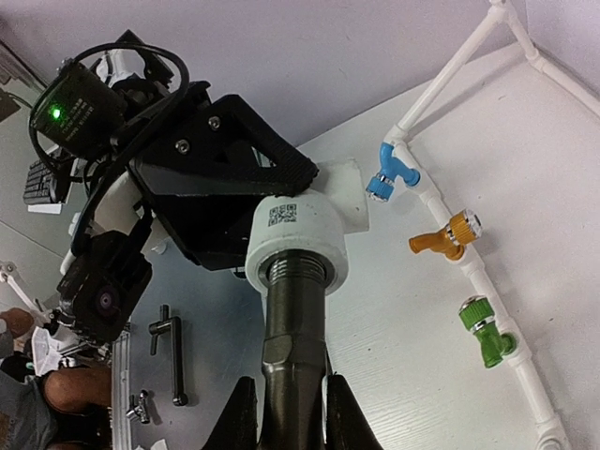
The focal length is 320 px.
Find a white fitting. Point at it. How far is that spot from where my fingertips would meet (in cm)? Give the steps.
Where the fingertips would meet: at (300, 387), depth ≈ 9.4 cm
White fitting: at (301, 222), depth ≈ 11.7 cm
Ahead = object depth - fingertip depth = 11.7 - 9.4 = 2.3 cm
Right of the fingertips ≈ 0.1 cm
Down from the fingertips ≈ -5.2 cm
Straight-line distance = √(ahead² + right² + down²) = √(2.3² + 0.1² + (-5.2)²) = 5.7 cm
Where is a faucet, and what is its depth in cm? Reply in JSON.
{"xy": [167, 323], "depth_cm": 64.5}
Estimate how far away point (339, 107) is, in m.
0.734
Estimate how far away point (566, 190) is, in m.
0.400
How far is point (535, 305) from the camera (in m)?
0.360
